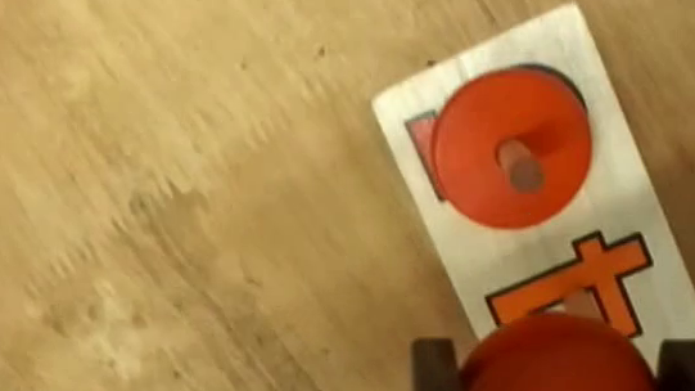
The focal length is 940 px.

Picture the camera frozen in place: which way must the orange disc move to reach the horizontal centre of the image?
left
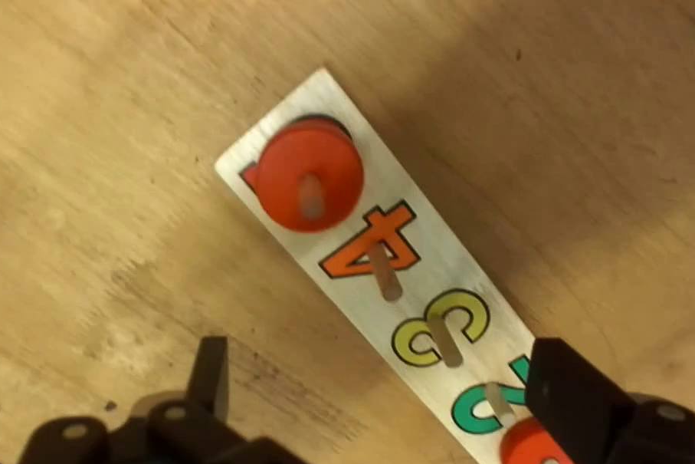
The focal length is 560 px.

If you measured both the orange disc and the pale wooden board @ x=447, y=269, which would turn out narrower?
the orange disc
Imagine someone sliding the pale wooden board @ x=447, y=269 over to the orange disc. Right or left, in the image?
left
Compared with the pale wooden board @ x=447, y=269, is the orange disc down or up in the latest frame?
up
